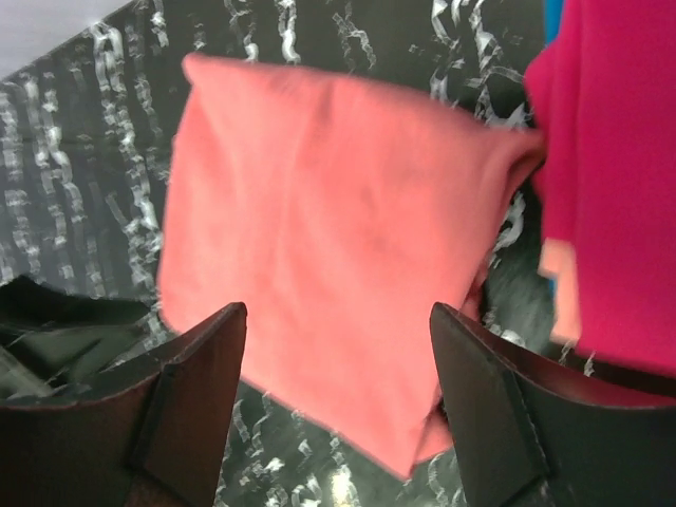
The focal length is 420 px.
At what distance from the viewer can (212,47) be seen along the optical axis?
0.309m

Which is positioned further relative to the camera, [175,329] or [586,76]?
[175,329]

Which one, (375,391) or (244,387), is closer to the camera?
(375,391)

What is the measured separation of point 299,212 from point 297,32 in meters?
0.121

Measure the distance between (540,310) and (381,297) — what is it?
0.086m

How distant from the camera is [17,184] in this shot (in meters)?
0.533

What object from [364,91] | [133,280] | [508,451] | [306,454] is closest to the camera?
[508,451]

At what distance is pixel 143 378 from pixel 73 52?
18.07 inches

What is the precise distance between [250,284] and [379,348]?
0.105m

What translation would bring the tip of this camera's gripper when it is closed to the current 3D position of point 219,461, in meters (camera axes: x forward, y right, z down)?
(-0.033, -0.033, 0.038)

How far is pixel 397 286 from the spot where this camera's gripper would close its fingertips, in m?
0.081

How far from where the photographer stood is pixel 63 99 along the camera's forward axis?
0.433 meters

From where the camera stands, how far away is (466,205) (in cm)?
18.8

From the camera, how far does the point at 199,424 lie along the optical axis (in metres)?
0.100

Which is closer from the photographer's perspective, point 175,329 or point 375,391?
point 375,391

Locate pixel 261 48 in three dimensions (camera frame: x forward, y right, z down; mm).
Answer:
(285, -56, -146)

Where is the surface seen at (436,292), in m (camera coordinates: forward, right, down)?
(0.208, 0.047, 0.017)

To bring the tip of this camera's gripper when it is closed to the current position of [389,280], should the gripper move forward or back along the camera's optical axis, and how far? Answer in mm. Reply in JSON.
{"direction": "forward", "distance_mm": 77}

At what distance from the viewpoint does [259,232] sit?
0.281 meters

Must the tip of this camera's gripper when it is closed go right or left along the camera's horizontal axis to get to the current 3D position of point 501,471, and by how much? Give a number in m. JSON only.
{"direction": "right", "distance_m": 0.035}

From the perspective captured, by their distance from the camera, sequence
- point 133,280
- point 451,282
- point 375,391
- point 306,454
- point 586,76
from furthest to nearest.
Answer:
point 133,280, point 306,454, point 375,391, point 451,282, point 586,76

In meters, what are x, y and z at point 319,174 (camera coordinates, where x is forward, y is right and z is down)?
(0.240, -0.013, -0.048)

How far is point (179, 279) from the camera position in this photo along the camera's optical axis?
0.341 metres

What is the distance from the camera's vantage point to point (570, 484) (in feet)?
0.208

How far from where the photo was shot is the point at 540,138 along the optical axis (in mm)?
171

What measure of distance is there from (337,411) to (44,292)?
0.303 m
